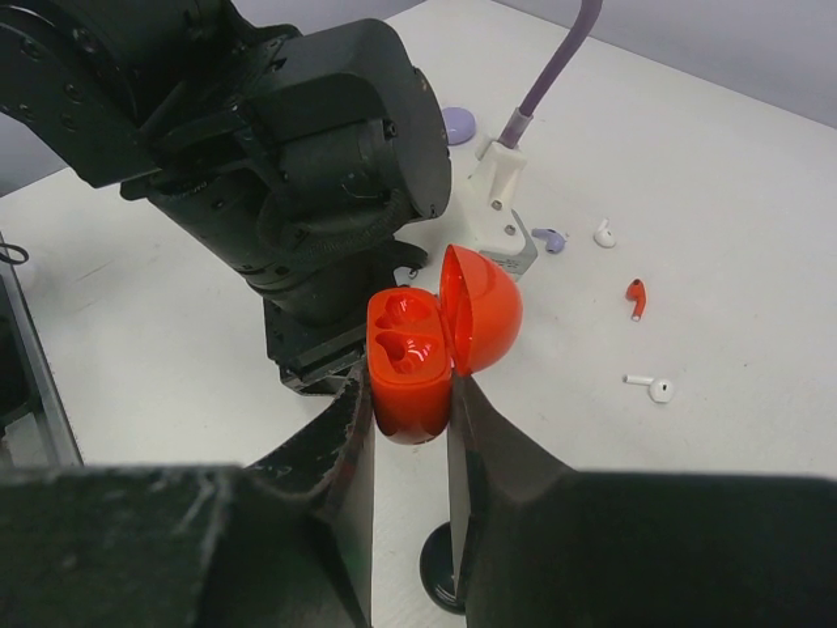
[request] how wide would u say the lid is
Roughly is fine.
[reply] 0.02 metres
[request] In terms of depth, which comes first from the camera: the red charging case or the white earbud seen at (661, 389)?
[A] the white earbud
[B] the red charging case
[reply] B
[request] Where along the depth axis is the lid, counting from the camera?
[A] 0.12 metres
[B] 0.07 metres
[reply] A
